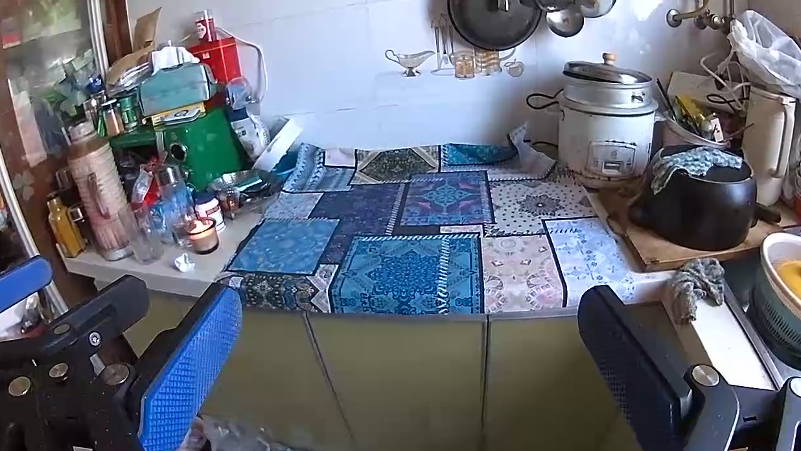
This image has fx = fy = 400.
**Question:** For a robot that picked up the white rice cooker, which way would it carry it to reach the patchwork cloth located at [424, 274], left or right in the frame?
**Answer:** Left

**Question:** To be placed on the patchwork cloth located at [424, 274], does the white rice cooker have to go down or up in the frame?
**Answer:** Down

